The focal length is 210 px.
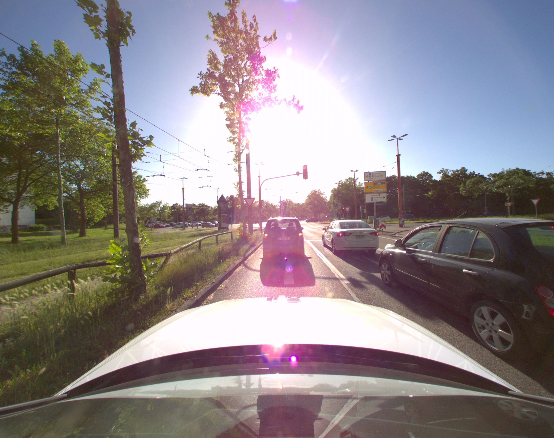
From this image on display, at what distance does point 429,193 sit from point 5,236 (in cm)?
8686

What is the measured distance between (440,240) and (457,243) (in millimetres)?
272

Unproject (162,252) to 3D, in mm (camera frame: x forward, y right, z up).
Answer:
(5419, -2950, -859)

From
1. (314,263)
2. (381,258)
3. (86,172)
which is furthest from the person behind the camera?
(86,172)

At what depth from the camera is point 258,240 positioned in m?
13.2

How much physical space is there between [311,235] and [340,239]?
36.7 feet

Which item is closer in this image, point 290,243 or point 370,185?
point 290,243

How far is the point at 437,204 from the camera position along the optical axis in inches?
2412

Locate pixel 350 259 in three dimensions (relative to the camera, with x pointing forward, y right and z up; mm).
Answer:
(7681, 2733, -1490)

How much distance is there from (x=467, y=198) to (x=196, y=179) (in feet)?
239

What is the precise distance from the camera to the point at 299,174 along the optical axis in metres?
17.1

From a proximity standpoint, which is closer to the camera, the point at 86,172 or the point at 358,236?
the point at 358,236

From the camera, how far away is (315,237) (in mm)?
16750

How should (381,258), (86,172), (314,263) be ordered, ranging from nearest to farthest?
(381,258) < (314,263) < (86,172)

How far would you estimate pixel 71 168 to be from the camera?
95.7ft

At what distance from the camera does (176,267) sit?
16.4ft

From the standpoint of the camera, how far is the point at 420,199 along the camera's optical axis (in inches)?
2292

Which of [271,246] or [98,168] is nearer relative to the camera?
[271,246]

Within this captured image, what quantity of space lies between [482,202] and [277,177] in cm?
6679

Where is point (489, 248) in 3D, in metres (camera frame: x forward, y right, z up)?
(2.46, 2.56, -0.35)

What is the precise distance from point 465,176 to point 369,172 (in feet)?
180

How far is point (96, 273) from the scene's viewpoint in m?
5.97

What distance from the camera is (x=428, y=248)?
351cm
